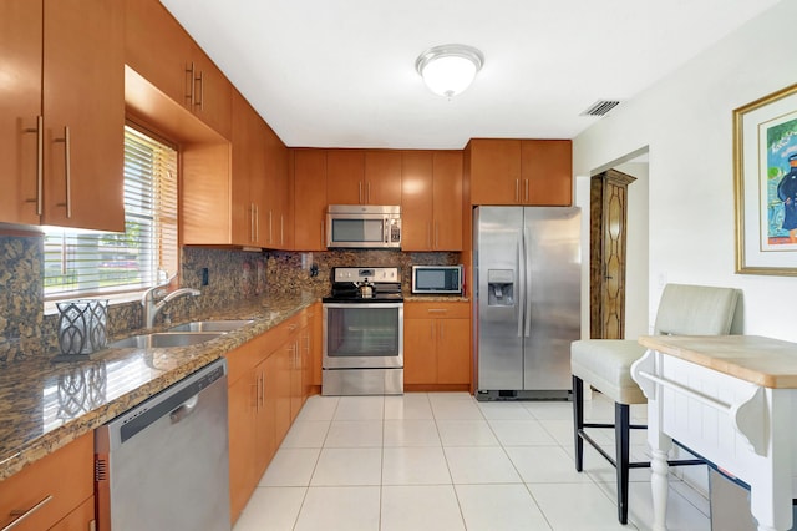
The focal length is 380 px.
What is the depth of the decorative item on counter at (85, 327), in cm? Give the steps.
Opposite edges: (82, 299), (82, 355)
Real span ≈ 18.7 cm
Span in pixels = 355 - 299 = 56 px
Depth = focal length * real span / span in pixels = 380 * 18.7 / 56 = 126.9 cm
